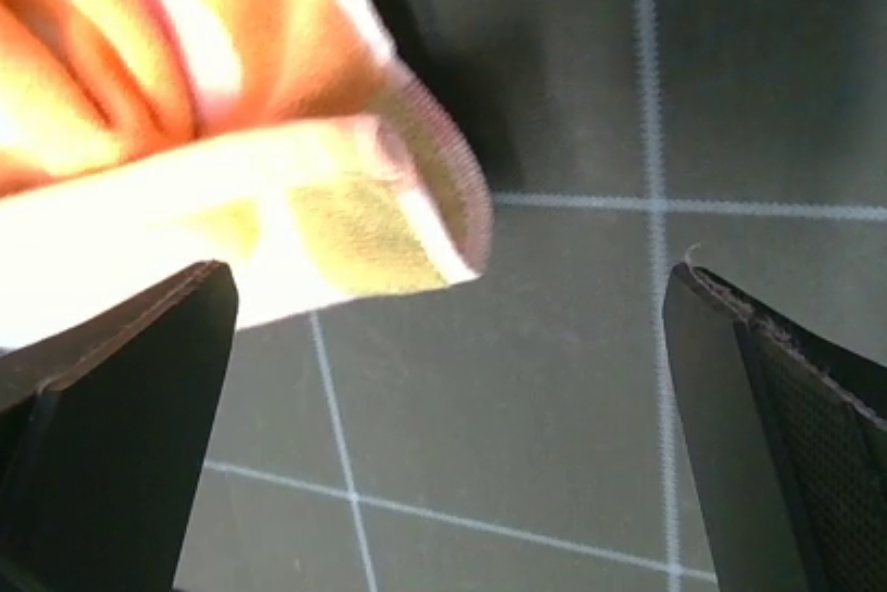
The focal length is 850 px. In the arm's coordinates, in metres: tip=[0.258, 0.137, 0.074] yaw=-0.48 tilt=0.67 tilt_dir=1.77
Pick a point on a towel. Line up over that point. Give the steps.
Towel: pixel (107, 68)
Spot straight below the gripper: (566, 178)
Offset right in the picture ≈ -0.107 m
Offset up in the picture ≈ 0.022 m
Picture right, in the arm's axes = (cos(yaw), sin(yaw)) = (cos(-0.48), sin(-0.48)) = (0.887, -0.462)
Picture up, in the arm's axes = (-sin(yaw), cos(yaw)) = (0.462, 0.887)
Move = offset right * picture right + offset up * picture up = -0.107 * (0.887, -0.462) + 0.022 * (0.462, 0.887) = (-0.085, 0.069) m
New position = tip + move = (0.258, 0.137) + (-0.085, 0.069) = (0.173, 0.206) m
Distance to move = sqrt((-0.085)^2 + 0.069^2) = 0.109 m
Already lined up (within 0.02 m)? 0.109 >= 0.02, so no
